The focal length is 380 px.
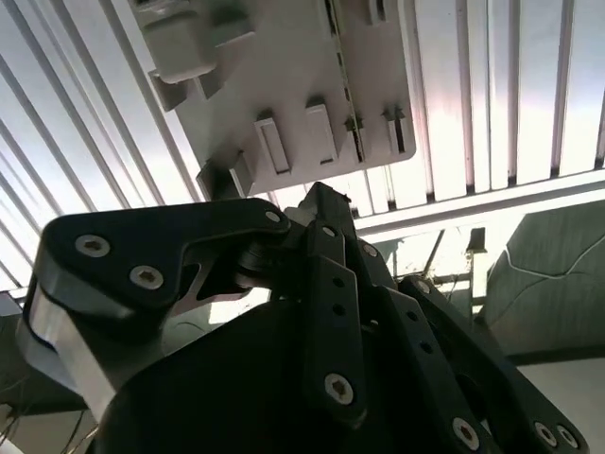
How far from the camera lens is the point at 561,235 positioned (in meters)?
1.357

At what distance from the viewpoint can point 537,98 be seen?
32.8 centimetres

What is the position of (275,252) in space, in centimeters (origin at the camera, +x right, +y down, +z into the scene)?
(-0.8, 0.8, 11.2)

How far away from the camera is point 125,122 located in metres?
0.356

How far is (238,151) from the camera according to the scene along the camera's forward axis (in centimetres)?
35.8

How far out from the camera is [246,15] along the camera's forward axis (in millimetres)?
299

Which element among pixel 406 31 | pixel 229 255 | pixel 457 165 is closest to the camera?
pixel 229 255

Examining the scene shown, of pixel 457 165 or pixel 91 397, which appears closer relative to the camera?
pixel 91 397

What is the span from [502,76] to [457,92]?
39 mm

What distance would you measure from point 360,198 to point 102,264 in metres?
0.334

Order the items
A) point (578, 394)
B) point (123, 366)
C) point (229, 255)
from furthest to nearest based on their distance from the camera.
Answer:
point (578, 394) > point (229, 255) > point (123, 366)

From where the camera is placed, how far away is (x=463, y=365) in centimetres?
10.2

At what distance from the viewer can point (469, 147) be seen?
1.173 feet

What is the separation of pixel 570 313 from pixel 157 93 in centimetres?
183.1

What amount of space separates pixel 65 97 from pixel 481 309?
1.627 meters

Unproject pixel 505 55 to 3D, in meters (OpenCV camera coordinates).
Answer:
(0.171, -0.142, 0.311)

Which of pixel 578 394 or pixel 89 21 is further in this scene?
pixel 578 394

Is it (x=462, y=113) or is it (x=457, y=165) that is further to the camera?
(x=457, y=165)

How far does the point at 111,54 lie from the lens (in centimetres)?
32.4

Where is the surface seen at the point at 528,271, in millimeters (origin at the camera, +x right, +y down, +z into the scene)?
(887, 186, 1446)

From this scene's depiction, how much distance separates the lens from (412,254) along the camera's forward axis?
56.45 inches

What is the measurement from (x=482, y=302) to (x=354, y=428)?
5.371 ft

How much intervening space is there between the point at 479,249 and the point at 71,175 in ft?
4.394
